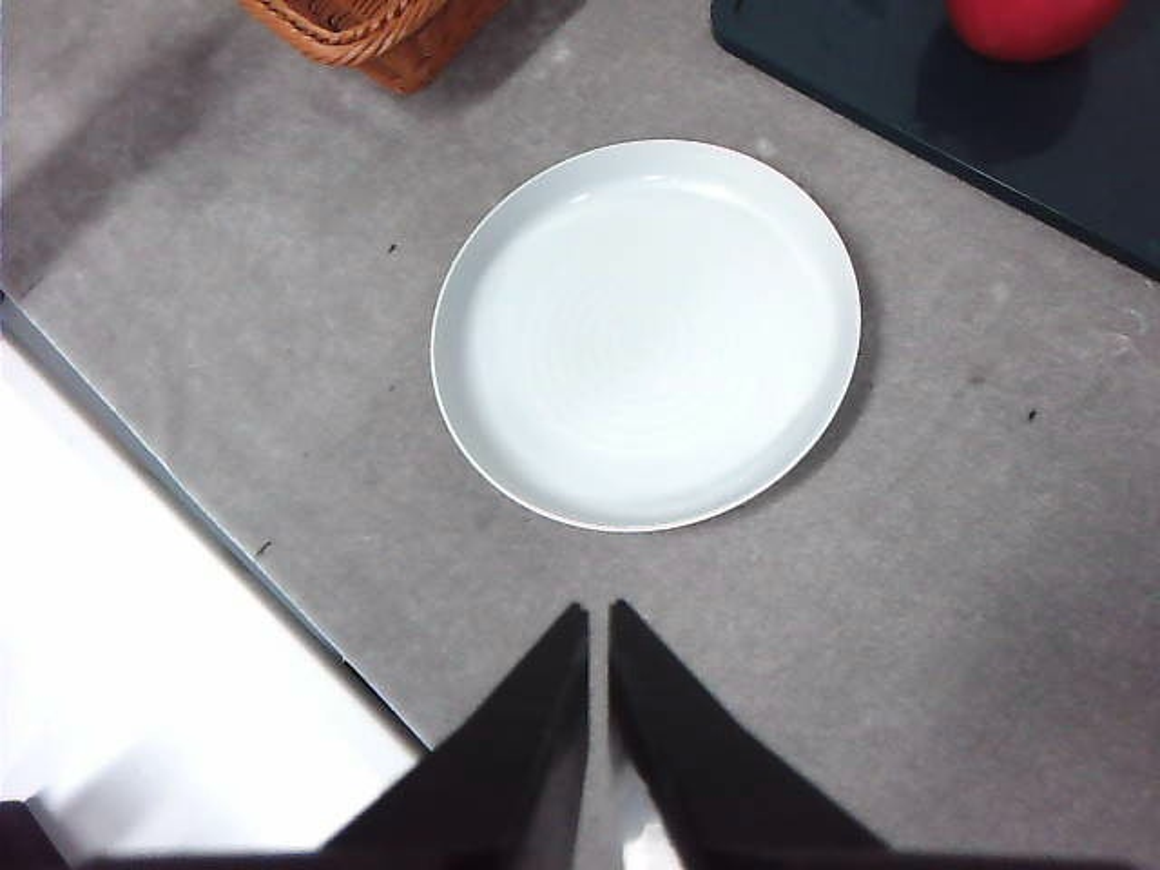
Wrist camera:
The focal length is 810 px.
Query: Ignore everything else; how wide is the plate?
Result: 7.3 inches or so.
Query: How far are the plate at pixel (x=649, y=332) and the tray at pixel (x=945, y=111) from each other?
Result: Roughly 6.5 inches in a straight line.
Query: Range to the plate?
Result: Approximately 14.3 inches.
